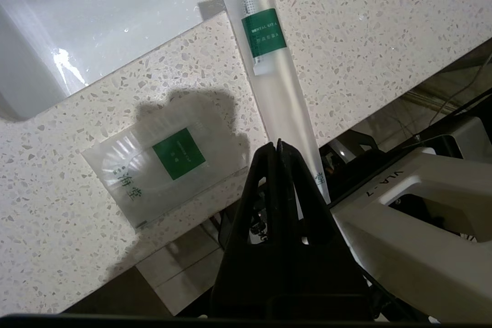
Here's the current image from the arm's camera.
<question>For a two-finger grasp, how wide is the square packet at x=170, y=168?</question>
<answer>About 2.7 in</answer>
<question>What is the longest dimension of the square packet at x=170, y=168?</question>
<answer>About 3.9 in</answer>
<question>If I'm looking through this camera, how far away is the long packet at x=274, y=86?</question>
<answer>About 8.9 in</answer>
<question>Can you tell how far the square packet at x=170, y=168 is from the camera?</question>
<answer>About 8.6 in</answer>
